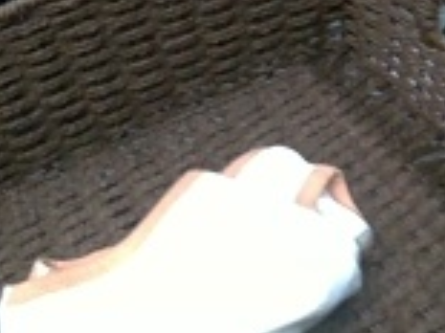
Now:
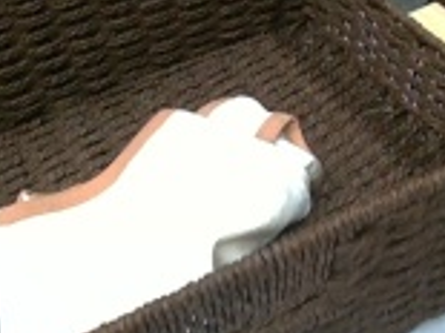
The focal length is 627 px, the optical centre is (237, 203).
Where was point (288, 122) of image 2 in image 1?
[332, 176]
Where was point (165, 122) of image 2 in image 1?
[190, 186]
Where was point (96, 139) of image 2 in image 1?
[118, 193]
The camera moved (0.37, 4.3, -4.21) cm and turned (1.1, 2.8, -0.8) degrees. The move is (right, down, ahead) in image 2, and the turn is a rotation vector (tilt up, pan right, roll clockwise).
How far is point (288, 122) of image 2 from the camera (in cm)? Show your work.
Same point in image 1: (332, 176)
Lens distortion: small
Corrected for the turn = (332, 176) rotated by (-1.1, -2.8, 0.8) degrees = (301, 189)
Disparity in y = 189 − 122 = 67 px
Pixels from centre = 189 − 203 = -14 px
Depth = (focal length × move down − pixels from centre × move ahead) / disparity = (627 × 4.3 − (-14) × (-4.21)) / 67 = (2696.1 − 58.94) / 67 = 2637.16 / 67 = 39.4 cm
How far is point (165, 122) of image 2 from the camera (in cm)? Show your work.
Same point in image 1: (190, 186)
Lens distortion: small
Corrected for the turn = (190, 186) rotated by (-1.1, -2.8, 0.8) degrees = (159, 197)
Disparity in y = 197 − 122 = 75 px
Pixels from centre = 197 − 203 = -6 px
Depth = (focal length × move down − pixels from centre × move ahead) / disparity = (627 × 4.3 − (-6) × (-4.21)) / 75 = (2696.1 − 25.26) / 75 = 2670.84 / 75 = 35.6 cm
